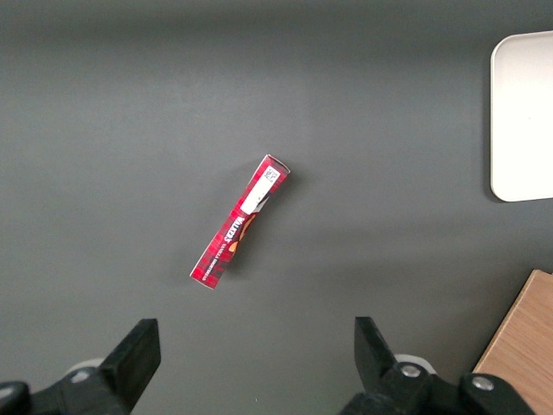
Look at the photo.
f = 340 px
(1) I'd like the distance from the camera to the spot at (28,73). Use cm. Round it. Leave out the unit.
Solution: 52
(2) Let me know the depth of the spot at (332,149). Use cm. Round it. Leave out the unit.
Solution: 54
(3) how far between the spot at (181,298) and the spot at (28,73)
Use cm. Round it. Leave out the unit.
Solution: 44
(4) Along the viewing direction, how far away is the spot at (122,347) in cm? Round it. Leave out the unit.
Solution: 12
(5) Compute the depth of the spot at (181,298) in camera coordinates. Use cm. Round it. Leave out the unit.
Solution: 59
(6) For this image, determine the depth of the spot at (499,64). Use cm. Round it. Leave out the unit.
Solution: 52
(7) the depth at the spot at (505,267) in cm? Round it. Leave out the unit.
Solution: 58
